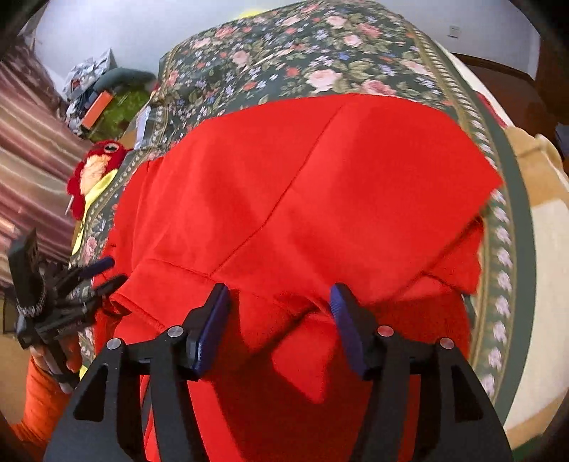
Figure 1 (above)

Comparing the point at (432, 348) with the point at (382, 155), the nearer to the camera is the point at (432, 348).
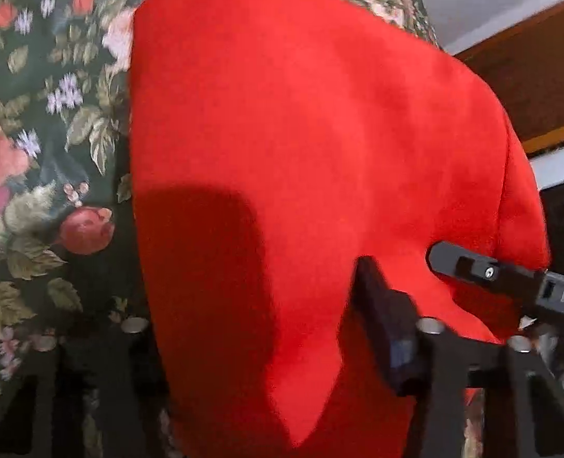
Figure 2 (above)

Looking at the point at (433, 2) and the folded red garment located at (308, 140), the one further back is the point at (433, 2).
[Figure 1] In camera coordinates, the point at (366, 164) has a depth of 128 mm.
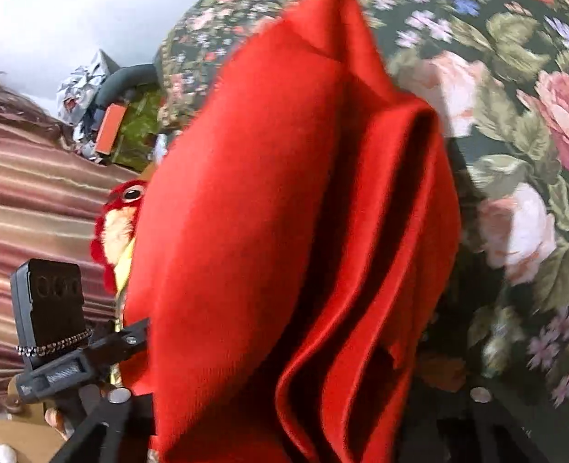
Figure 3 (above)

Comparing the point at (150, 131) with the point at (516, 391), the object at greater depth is the point at (150, 131).
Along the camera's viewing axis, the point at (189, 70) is 403 mm out.
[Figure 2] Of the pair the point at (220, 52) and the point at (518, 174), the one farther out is the point at (518, 174).
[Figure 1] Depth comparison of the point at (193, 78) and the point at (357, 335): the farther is the point at (193, 78).
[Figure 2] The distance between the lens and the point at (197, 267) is 87 mm.
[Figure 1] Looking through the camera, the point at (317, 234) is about 132 mm away.
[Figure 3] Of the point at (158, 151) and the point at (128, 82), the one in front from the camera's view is the point at (158, 151).
